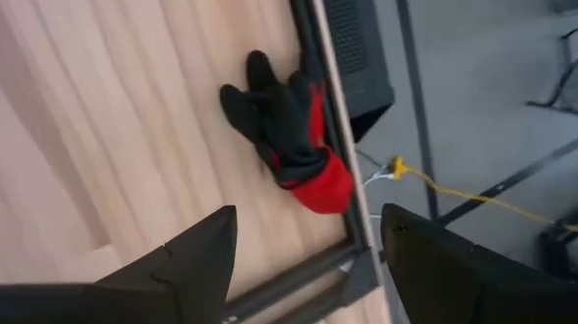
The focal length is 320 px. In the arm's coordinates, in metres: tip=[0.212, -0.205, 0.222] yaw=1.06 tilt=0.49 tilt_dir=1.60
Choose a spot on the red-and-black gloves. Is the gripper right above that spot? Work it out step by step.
Red-and-black gloves: at (293, 132)
Spot straight below the gripper: (194, 157)
Gap right in the image ≈ 0.081 m
Gap up in the image ≈ 0.026 m
Image right, in the arm's axes = (cos(yaw), sin(yaw)) = (cos(1.06), sin(1.06)) = (0.489, 0.872)
Image up, in the arm's axes = (-sin(yaw), cos(yaw)) = (-0.872, 0.489)
Move = gap right × image right + gap up × image up = 0.081 × (0.489, 0.872) + 0.026 × (-0.872, 0.489) = (0.017, 0.083) m
Target = tip + move = (0.212, -0.205) + (0.017, 0.083) = (0.229, -0.122) m
Length of the move = √(0.017² + 0.083²) = 0.085 m
Lined up (within 0.02 m)? 0.085 ≥ 0.02, so no
